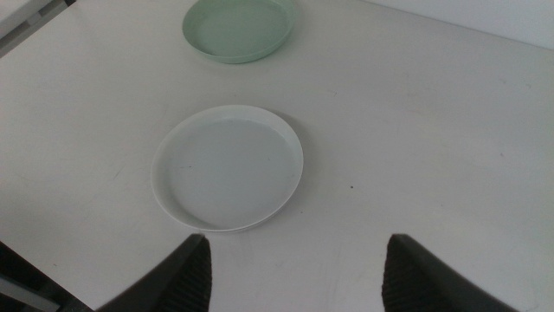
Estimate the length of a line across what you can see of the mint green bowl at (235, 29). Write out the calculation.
Actual span ≈ 17.7 cm
Opposite edges: (183, 31), (290, 31)
Span in the image = 290 - 183 = 107 px
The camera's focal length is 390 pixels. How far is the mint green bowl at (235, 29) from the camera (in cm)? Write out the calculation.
Distance = focal length × actual span / span in the image = 390 × 17.7 / 107 = 64.5 cm
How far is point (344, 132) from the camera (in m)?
0.51
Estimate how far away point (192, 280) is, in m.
0.10
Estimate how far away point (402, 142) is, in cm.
49.0
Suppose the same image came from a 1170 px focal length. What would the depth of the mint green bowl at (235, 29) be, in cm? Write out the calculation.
Distance = focal length × actual span / span in the image = 1170 × 17.7 / 107 = 193.5 cm
